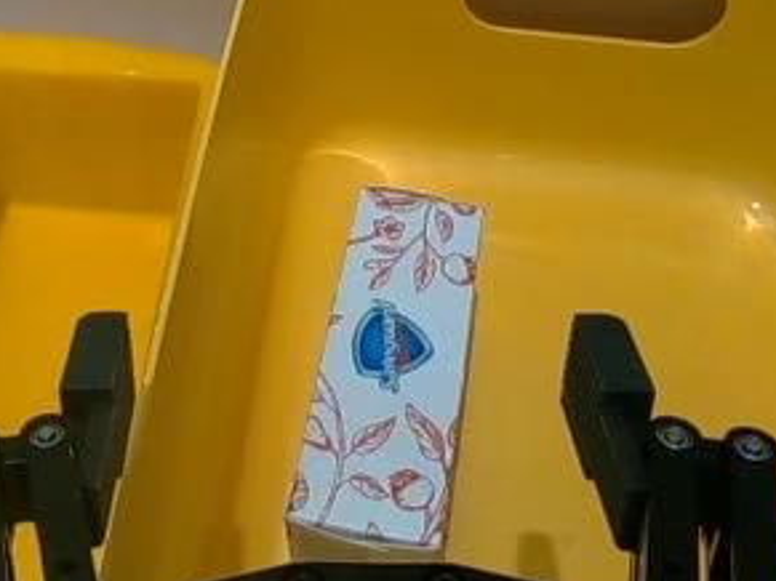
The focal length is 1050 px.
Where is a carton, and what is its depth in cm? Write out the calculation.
Position in the image: (396, 286)
Edges: (317, 368), (466, 386)
Size in the image = √((466 - 317)² + (386 - 368)²) = 150 px
Real size ≈ 3.6 cm
Distance = focal length · real size / size in the image = 1050 · 3.6 / 150 = 25.2 cm
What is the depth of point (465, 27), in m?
0.341
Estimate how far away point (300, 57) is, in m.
0.342
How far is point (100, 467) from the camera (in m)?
0.147
